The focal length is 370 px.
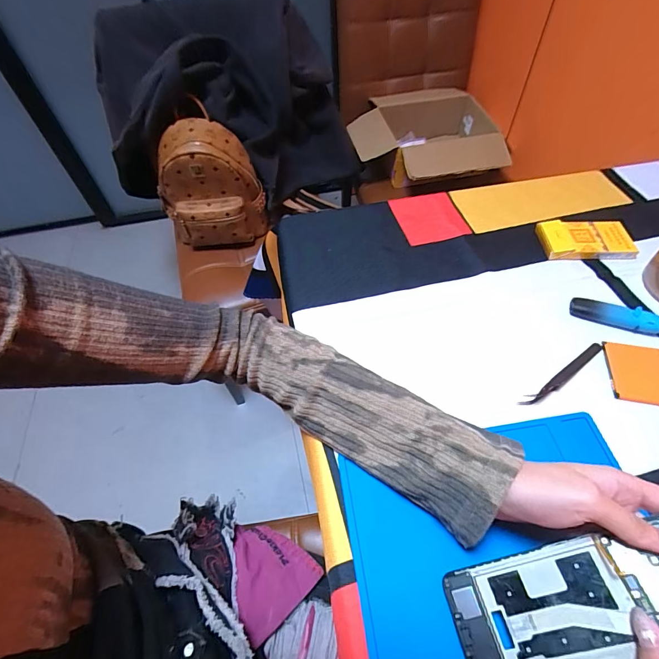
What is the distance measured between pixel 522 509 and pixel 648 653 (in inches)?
3.40

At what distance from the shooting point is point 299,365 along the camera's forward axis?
317 mm

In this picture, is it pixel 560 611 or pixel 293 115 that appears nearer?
pixel 560 611

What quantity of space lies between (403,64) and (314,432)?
46.48 inches

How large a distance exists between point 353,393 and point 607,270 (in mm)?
360

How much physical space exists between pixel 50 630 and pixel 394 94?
1.34m

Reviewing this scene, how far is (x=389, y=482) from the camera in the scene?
289 millimetres

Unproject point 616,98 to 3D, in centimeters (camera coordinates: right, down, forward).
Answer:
(78.0, -62.6, 101.5)

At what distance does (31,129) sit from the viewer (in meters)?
1.49

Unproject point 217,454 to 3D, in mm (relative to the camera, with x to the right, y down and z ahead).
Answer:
(-339, 381, 1131)

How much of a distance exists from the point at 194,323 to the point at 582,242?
44.8 cm

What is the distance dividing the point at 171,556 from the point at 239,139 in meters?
0.78

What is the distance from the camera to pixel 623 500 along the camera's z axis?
224 mm

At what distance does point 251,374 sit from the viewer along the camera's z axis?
1.097 feet

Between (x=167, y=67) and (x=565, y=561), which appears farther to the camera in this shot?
(x=167, y=67)

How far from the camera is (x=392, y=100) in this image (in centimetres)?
116.9

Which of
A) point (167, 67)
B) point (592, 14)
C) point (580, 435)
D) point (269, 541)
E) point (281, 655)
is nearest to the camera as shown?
point (580, 435)

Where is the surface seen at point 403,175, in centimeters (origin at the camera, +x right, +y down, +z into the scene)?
(20.4, -41.9, 103.0)

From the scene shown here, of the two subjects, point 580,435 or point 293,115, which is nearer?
point 580,435

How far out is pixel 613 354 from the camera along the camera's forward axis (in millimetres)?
364

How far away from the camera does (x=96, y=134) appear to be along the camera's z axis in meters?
1.39

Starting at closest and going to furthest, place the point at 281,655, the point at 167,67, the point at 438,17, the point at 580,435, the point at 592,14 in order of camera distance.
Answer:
the point at 580,435
the point at 281,655
the point at 167,67
the point at 592,14
the point at 438,17

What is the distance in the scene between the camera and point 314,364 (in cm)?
31.3
